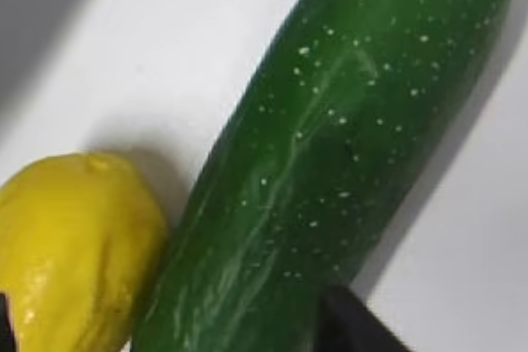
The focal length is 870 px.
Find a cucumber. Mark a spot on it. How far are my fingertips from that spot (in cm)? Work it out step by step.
Where the fingertips would meet: at (155, 349), depth ≈ 12.1 cm
Cucumber: at (310, 200), depth ≈ 19.8 cm
Forward = object depth - fingertip depth = 19.8 - 12.1 = 7.7 cm
Right of the fingertips ≈ 3.4 cm
Down from the fingertips ≈ -1.8 cm
Distance = √(forward² + right² + down²) = √(7.7² + 3.4² + (-1.8)²) = 8.6 cm
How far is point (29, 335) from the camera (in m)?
0.219
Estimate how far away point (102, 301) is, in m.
0.223
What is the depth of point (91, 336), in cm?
22.6
